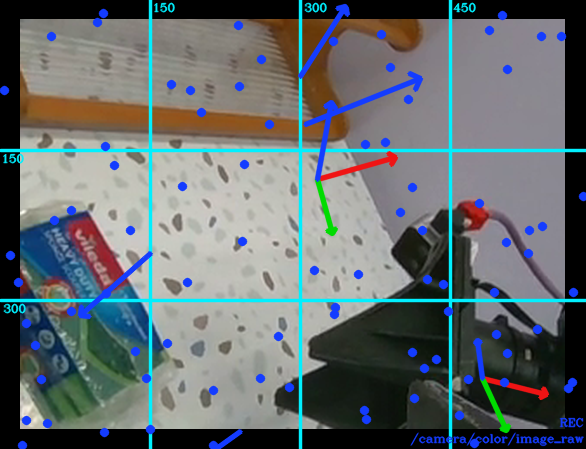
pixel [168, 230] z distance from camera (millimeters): 587
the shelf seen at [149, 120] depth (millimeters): 602
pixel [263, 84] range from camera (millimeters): 843
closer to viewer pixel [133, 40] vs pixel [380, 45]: pixel [133, 40]
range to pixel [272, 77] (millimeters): 869
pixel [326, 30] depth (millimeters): 881
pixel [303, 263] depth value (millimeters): 723
